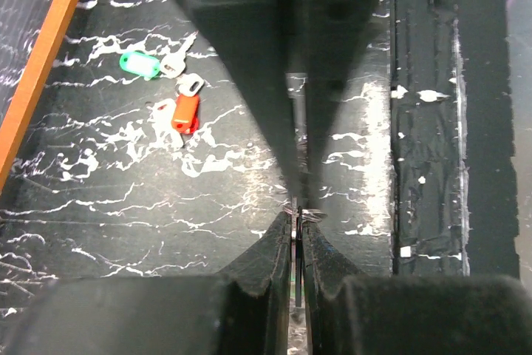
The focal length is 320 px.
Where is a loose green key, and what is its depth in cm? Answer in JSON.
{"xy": [142, 64], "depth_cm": 34.1}
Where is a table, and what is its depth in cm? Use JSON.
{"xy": [106, 192], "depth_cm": 33.2}
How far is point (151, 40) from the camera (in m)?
0.349
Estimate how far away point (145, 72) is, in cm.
34.0
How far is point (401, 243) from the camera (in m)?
0.321
